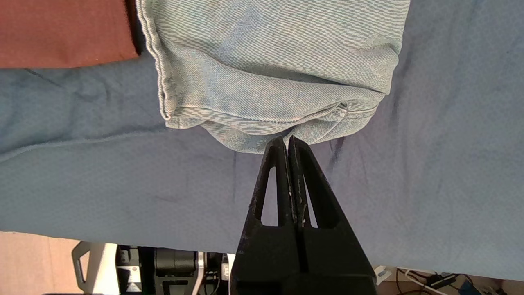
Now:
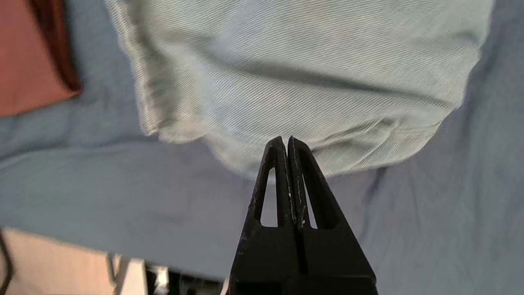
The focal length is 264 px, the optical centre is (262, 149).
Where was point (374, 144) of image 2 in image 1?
[335, 122]
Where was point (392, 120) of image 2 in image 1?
[346, 104]
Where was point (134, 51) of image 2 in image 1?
[156, 55]
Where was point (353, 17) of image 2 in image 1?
[318, 33]
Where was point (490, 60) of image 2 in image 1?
[407, 62]
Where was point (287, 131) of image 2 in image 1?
[277, 113]
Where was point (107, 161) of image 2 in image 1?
[109, 150]
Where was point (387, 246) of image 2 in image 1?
[345, 204]
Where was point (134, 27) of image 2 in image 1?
[155, 36]
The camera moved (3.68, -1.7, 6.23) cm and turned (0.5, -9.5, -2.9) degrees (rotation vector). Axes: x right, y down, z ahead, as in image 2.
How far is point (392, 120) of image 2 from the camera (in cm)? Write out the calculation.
Match in image 1: (346, 104)
Lens distortion: small
Corrected for the turn = (346, 104) rotated by (-0.5, 9.5, 2.9) degrees = (400, 109)
Shift in y = 109 - 120 = -11 px
Pixels from centre = 109 - 149 = -40 px
Depth = (focal length * move down - pixels from centre * move ahead) / shift = (264 * (-1.7) - (-40) * 6.23) / (-11) = (-448.8 - (-249.2)) / (-11) = -199.6 / (-11) = 18.1 cm
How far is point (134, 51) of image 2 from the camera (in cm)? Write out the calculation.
Match in image 1: (156, 55)
Lens distortion: small
Corrected for the turn = (156, 55) rotated by (-0.5, 9.5, 2.9) degrees = (209, 58)
Shift in x = 209 - 134 = 75 px
Pixels from centre = 209 - 262 = -53 px
Depth = (focal length * move right - pixels from centre * move ahead) / shift = (264 * 3.68 - (-53) * 6.23) / 75 = (971.52 - (-330.19)) / 75 = 1301.71 / 75 = 17.4 cm
